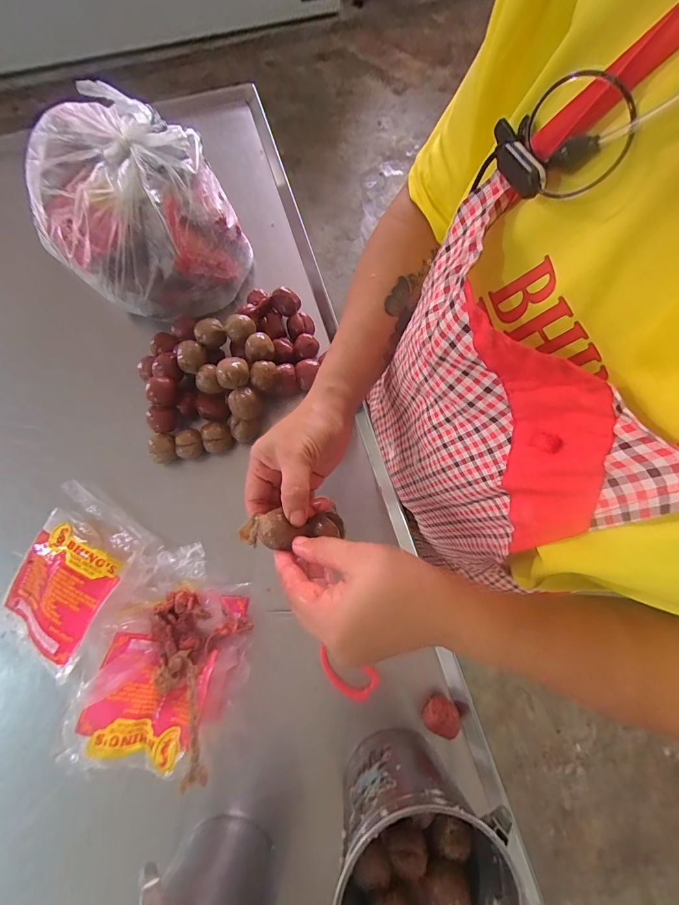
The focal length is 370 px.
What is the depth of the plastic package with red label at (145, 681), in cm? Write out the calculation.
Opposite edges: (183, 587), (105, 765)
Real size ≈ 19.4 cm
Apparent size = √((183 − 105)² + (765 − 587)²) = 194 px
Depth = focal length × real size / apparent size = 370 × 19.4 / 194 = 37.0 cm
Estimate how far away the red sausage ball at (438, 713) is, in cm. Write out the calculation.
Opposite edges: (441, 692), (441, 738)
Real size ≈ 4.8 cm
Apparent size = 738 − 692 = 46 px
Depth = focal length × real size / apparent size = 370 × 4.8 / 46 = 38.6 cm
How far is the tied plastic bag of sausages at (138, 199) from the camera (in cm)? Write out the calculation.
Opposite edges: (34, 126), (239, 291)
Real size ≈ 31.8 cm
Apparent size = √((239 − 34)² + (291 − 126)²) = 263 px
Depth = focal length × real size / apparent size = 370 × 31.8 / 263 = 44.7 cm
